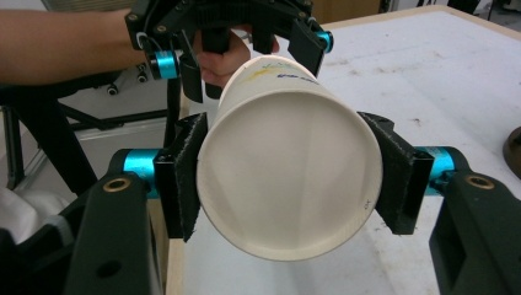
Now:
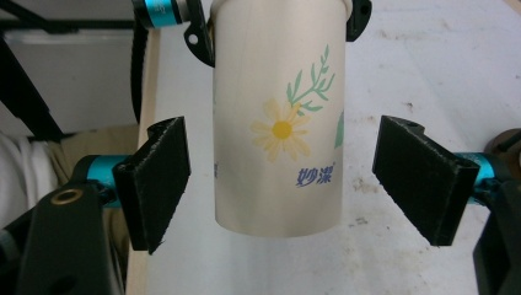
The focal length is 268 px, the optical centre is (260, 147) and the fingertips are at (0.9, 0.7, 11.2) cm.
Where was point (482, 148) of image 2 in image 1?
[500, 145]
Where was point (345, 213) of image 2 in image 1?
[370, 218]
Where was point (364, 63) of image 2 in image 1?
[366, 94]
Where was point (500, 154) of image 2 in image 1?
[518, 147]
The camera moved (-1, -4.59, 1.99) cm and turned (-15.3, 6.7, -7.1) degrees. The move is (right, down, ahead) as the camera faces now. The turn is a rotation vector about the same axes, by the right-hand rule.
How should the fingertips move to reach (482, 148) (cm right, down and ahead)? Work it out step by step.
In image 1: (500, 145)
Lens distortion: small
Corrected for the turn = (500, 145) rotated by (15.3, -6.7, 7.1) degrees = (456, 102)
Parallax in y = 102 - 148 = -46 px
Pixels from centre = 102 - 147 = -45 px
Depth = (focal length * move down - pixels from centre * move ahead) / parallax = (268 * (-4.59) - (-45) * 1.99) / (-46) = (-1230.12 - (-89.55)) / (-46) = -1140.57 / (-46) = 24.8 cm
Right of the camera ≈ 20.8 cm
Down from the camera ≈ 0.1 cm
From the fingertips = (right, down, depth) - fingertips = (20.8, 0.1, 24.8) - (0.9, 0.7, 11.2) = (19.9, -0.6, 13.6) cm
Between the fingers? no
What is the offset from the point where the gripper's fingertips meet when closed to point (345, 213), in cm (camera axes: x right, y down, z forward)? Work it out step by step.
In image 1: (370, 218)
Lens distortion: small
Corrected for the turn = (370, 218) rotated by (15.3, -6.7, 7.1) degrees = (327, 154)
Parallax in y = 154 - 213 = -59 px
Pixels from centre = 154 - 147 = 7 px
Depth = (focal length * move down - pixels from centre * move ahead) / parallax = (268 * (-4.59) - 7 * 1.99) / (-59) = (-1230.12 - 13.93) / (-59) = -1244.05 / (-59) = 21.1 cm
Right of the camera = (x - centre x) * depth / focal length = (345 - 260) * 21.1 / 268 = 6.7 cm
Down from the camera = (y - centre y) * depth / focal length = (213 - 147) * 21.1 / 268 = 5.2 cm
From the fingertips = (right, down, depth) - fingertips = (6.7, 5.2, 21.1) - (0.9, 0.7, 11.2) = (5.8, 4.5, 9.9) cm
Between the fingers? no
